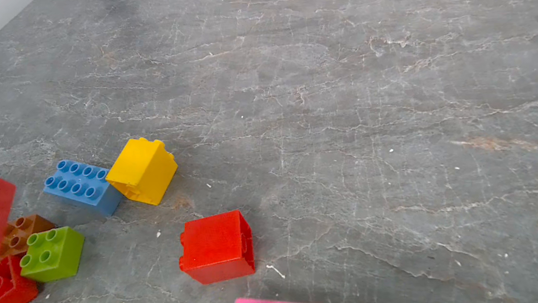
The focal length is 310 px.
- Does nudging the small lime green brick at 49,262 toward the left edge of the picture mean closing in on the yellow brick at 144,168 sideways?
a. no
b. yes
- a.
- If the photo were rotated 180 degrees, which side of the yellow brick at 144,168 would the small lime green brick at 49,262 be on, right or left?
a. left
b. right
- b.
